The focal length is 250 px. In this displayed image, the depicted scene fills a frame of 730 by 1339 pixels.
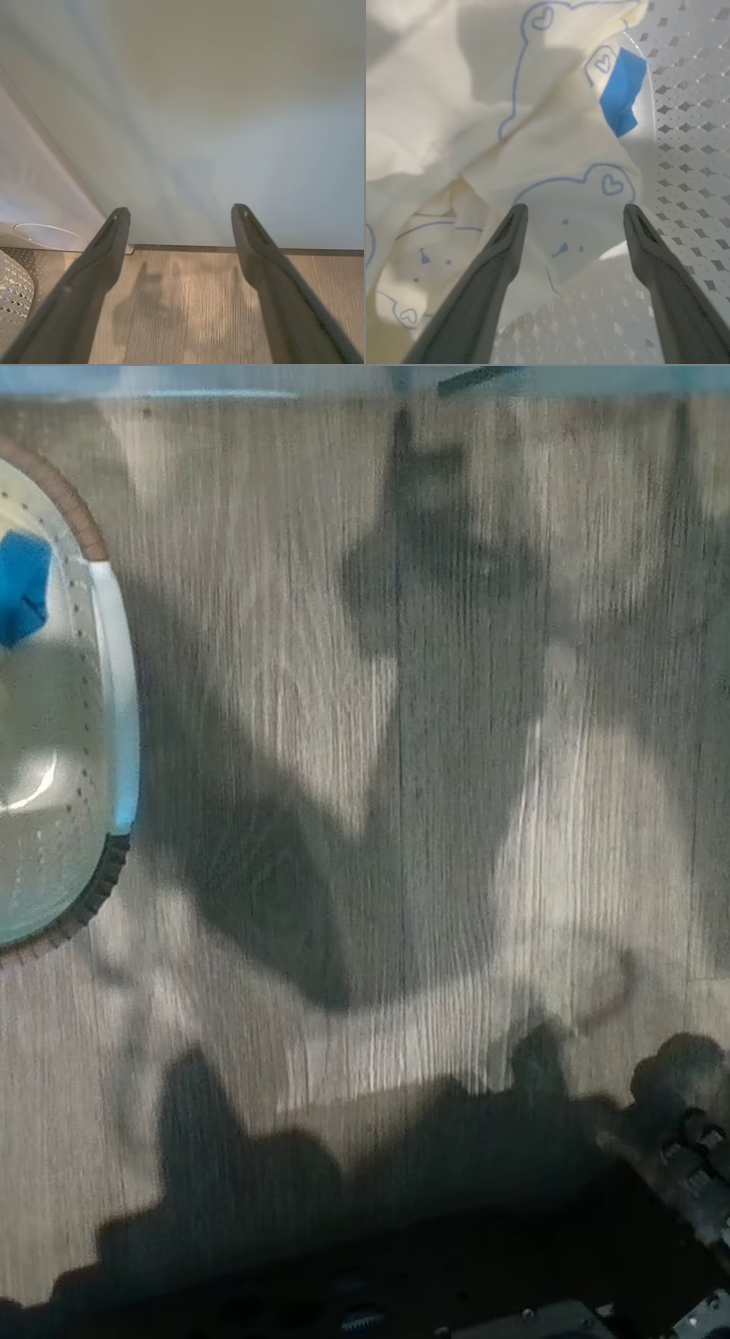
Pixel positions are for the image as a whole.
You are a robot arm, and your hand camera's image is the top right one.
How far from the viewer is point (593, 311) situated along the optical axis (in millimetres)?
147

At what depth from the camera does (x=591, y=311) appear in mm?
147

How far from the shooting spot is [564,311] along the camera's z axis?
15.6cm

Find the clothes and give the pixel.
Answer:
(406, 127)

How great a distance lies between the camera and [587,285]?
16.0cm

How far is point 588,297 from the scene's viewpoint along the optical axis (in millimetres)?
154

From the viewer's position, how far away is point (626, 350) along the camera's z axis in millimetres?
121
